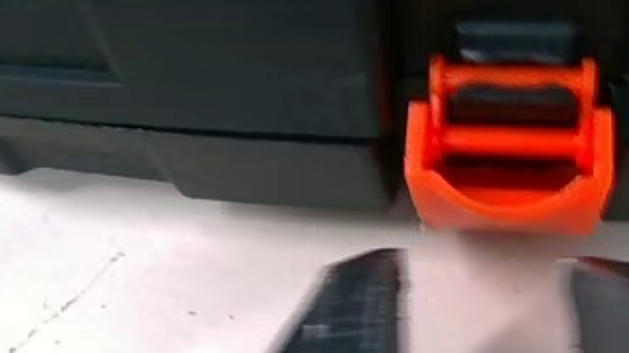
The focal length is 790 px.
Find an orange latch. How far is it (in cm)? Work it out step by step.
Location: (523, 162)
Endpoints: (407, 144), (614, 147)
Size in the image = √((614 - 407)² + (147 - 144)²) = 207 px
True size ≈ 2.8 cm
Depth = focal length · true size / size in the image = 790 · 2.8 / 207 = 10.7 cm
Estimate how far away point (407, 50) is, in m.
0.109
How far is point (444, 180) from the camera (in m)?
0.109
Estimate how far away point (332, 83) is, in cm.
10.5
